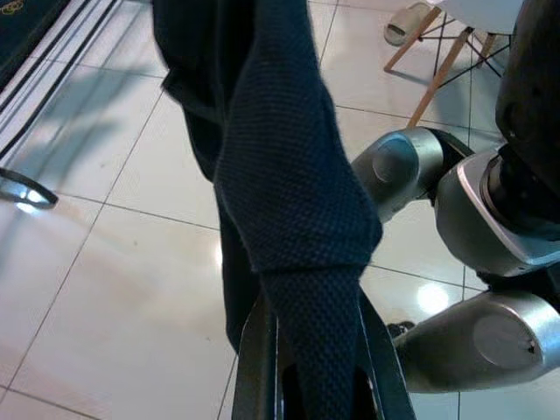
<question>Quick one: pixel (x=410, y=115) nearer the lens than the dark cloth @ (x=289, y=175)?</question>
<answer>No</answer>
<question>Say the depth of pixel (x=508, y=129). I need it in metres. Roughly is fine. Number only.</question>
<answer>0.25</answer>
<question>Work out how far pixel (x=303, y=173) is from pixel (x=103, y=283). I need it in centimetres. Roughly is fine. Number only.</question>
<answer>104</answer>
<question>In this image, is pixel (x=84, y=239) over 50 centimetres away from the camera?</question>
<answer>Yes</answer>
